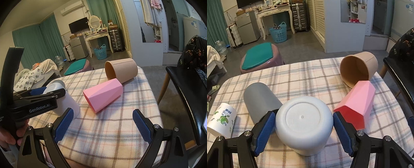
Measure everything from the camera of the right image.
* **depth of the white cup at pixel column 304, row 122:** 3.9 inches
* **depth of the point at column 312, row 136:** 3.5 inches
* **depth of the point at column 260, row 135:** 2.8 inches
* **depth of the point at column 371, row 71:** 8.3 inches
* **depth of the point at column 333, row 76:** 11.6 inches
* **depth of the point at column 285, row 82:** 11.5 inches
